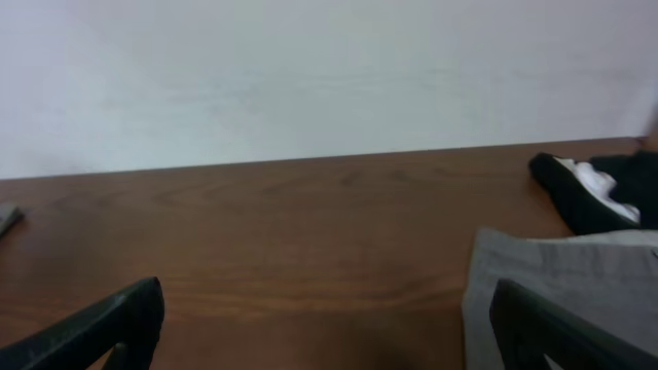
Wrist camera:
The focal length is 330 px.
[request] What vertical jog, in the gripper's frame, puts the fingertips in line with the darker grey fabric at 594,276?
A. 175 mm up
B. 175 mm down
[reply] B.
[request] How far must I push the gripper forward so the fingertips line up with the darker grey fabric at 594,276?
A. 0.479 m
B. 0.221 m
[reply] B.
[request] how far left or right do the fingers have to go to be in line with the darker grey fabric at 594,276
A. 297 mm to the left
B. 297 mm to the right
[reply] B.
